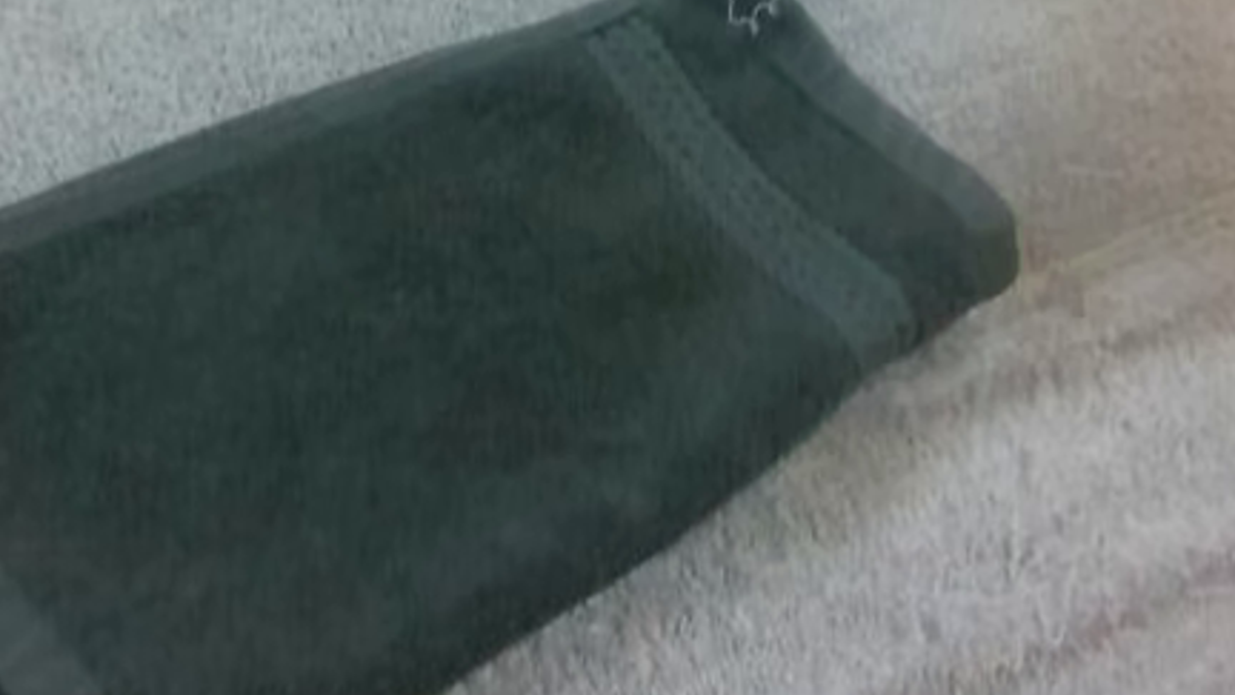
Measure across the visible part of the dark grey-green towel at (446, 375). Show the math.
Actual size: about 14.2 cm
Edge pixels: (278, 105), (584, 596)
Size in pixels = sqrt((584 - 278)^2 + (596 - 105)^2) = 579 px
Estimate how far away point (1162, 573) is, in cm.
46.6
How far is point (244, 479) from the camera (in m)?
0.381
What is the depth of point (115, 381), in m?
0.380
